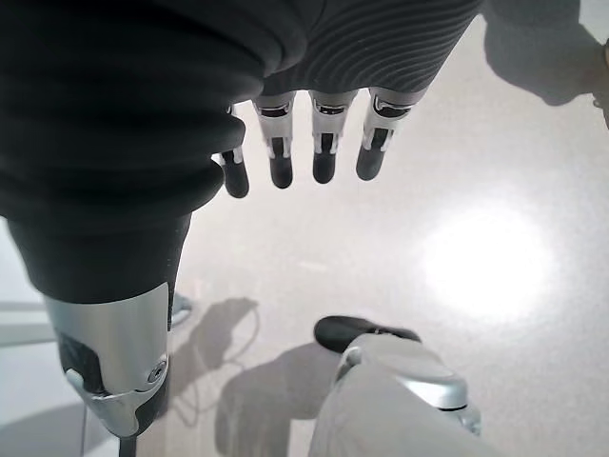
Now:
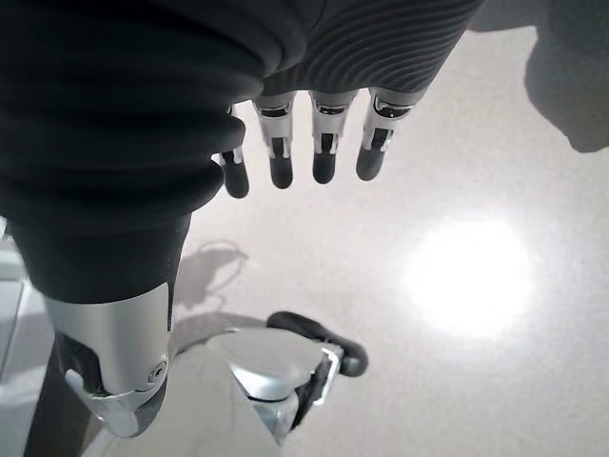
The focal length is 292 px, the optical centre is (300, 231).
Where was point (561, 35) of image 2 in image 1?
[507, 16]
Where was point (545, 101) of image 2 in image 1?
[511, 73]
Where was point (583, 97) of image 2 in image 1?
[543, 61]
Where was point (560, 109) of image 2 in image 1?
[526, 76]
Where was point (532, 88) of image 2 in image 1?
[495, 65]
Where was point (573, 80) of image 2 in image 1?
[529, 50]
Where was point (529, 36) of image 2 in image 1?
[480, 24]
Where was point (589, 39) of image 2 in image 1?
[532, 13]
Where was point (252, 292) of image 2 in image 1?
[292, 308]
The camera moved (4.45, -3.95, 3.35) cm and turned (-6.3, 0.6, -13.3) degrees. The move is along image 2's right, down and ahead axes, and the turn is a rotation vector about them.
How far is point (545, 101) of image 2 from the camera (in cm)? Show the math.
Match in image 1: (511, 73)
Lens distortion: small
Corrected for the turn = (511, 73) rotated by (6.3, -0.6, 13.3) degrees = (554, 88)
Shift in y = 88 - 101 = -13 px
Pixels from centre = 88 - 231 = -143 px
Depth = (focal length * move down - pixels from centre * move ahead) / shift = (292 * (-3.95) - (-143) * 3.35) / (-13) = (-1153.4 - (-479.05)) / (-13) = -674.35 / (-13) = 51.9 cm
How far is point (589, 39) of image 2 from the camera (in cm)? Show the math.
Match in image 1: (532, 13)
Lens distortion: too large to triangulate
Depth by eye ~ 51.2 cm
